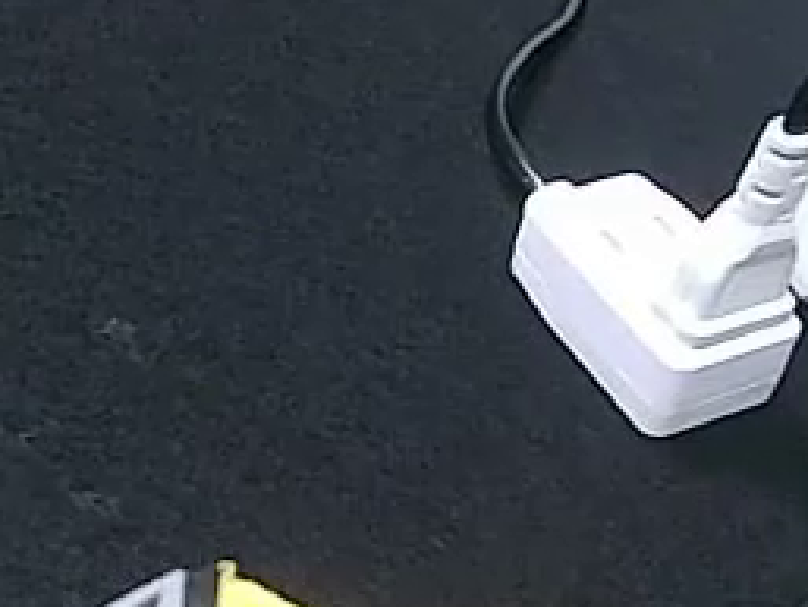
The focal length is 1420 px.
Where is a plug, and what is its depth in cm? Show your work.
Location: (668, 300)
Edges: (659, 186), (720, 417)
Span in pixels = √((720 − 659)² + (417 − 186)²) = 239 px
Physical span ≈ 4.3 cm
Depth = focal length × physical span ÷ span in pixels = 1420 × 4.3 ÷ 239 = 25.5 cm
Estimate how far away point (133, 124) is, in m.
0.285
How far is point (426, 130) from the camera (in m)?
0.300
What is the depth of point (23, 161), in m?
0.269
